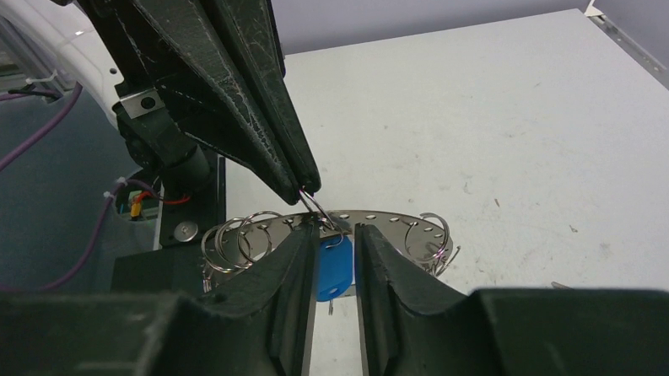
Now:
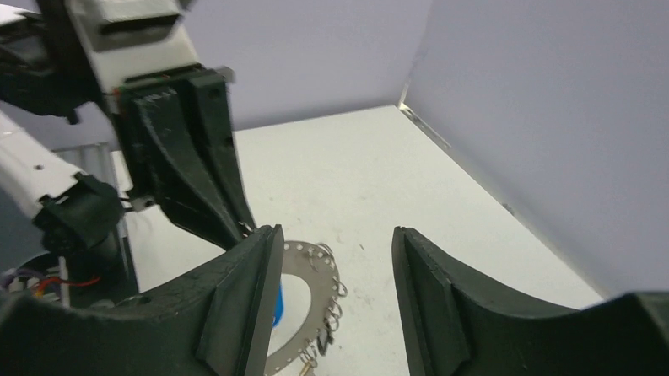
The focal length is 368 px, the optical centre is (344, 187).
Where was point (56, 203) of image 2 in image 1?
[130, 113]
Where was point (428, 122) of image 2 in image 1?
[630, 33]
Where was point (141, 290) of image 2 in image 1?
[228, 218]
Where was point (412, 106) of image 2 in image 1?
[606, 10]
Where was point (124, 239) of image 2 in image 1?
[221, 158]
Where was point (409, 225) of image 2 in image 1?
[575, 180]
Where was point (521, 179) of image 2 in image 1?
out of view
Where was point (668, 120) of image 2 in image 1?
out of view
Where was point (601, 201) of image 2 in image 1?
out of view
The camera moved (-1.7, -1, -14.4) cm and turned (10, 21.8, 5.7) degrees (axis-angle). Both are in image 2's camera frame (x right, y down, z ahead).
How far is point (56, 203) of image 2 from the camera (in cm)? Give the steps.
Match in image 1: (130, 113)
Lens distortion: small
Corrected for the turn = (130, 113) rotated by (-10, -21.8, -5.7) degrees = (-125, 201)
Shift in x = -125 - 56 = -181 px
Pixels from centre = -125 - 344 = -469 px
Depth = (focal length × move right - pixels from centre × move ahead) / shift = (368 × (-1.7) - (-469) × (-14.4)) / (-181) = (-625.6 - 6753.6) / (-181) = -7379.2 / (-181) = 40.8 cm
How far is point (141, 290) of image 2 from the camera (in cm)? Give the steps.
Match in image 1: (228, 218)
Lens distortion: small
Corrected for the turn = (228, 218) rotated by (-10, -21.8, -5.7) degrees = (43, 324)
Shift in x = 43 - 141 = -98 px
Pixels from centre = 43 - 344 = -301 px
Depth = (focal length × move right - pixels from centre × move ahead) / shift = (368 × (-1.7) - (-301) × (-14.4)) / (-98) = (-625.6 - 4334.4) / (-98) = -4960 / (-98) = 50.6 cm
